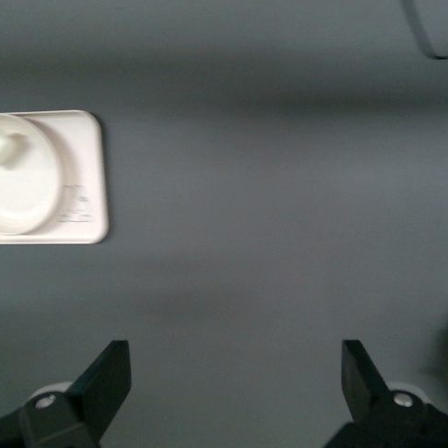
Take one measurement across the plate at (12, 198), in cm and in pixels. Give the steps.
Actual span ≈ 20.2 cm
Opposite edges: (6, 233), (7, 115)
Span in the image = sqrt((7 - 6)^2 + (233 - 115)^2) = 118 px
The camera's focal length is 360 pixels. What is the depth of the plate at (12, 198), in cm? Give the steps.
Depth = focal length * actual span / span in the image = 360 * 20.2 / 118 = 61.6 cm
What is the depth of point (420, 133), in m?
0.56
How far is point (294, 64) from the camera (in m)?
0.56
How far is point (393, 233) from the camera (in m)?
0.58
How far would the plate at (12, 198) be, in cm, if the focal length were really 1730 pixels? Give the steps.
Depth = focal length * actual span / span in the image = 1730 * 20.2 / 118 = 296.2 cm
